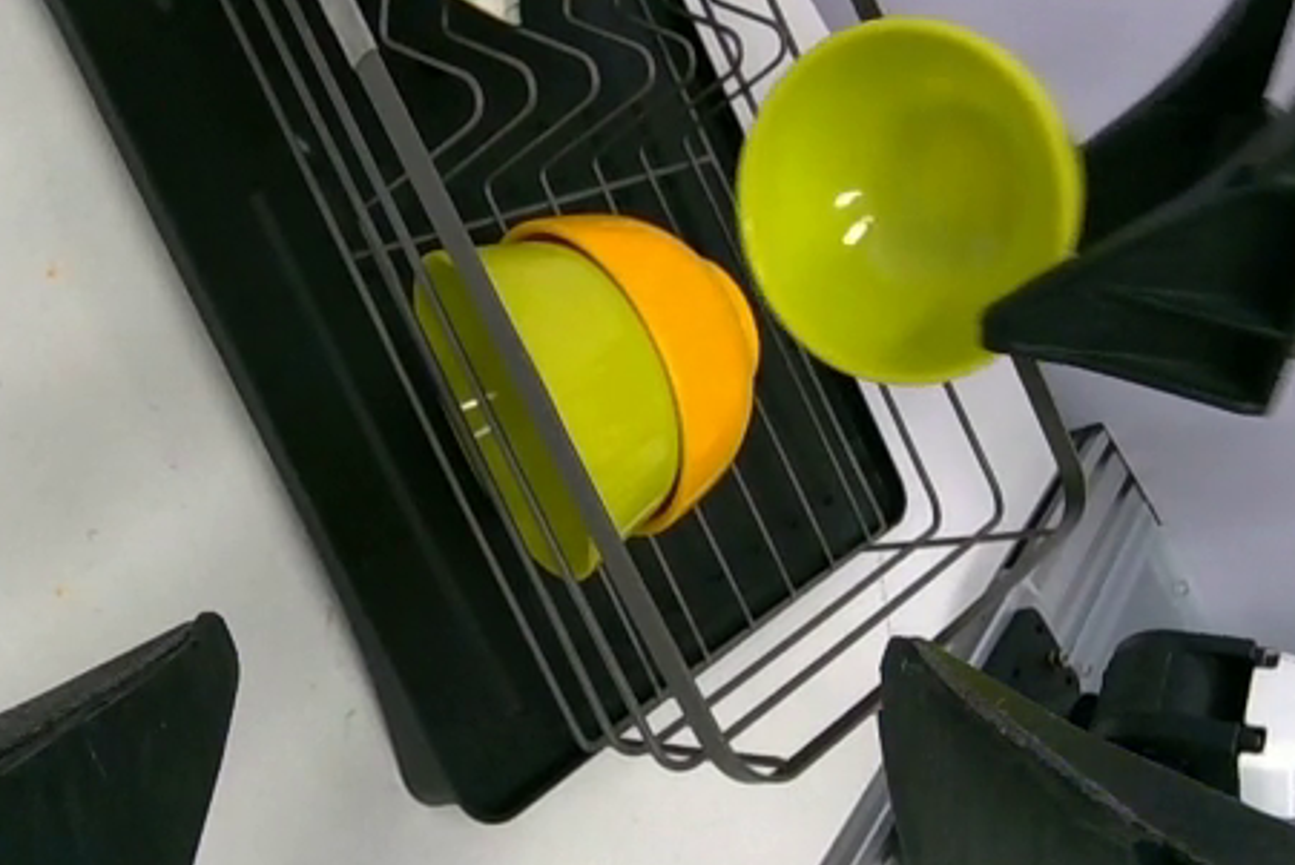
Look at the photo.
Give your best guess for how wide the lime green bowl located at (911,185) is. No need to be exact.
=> Best guess: 9 cm.
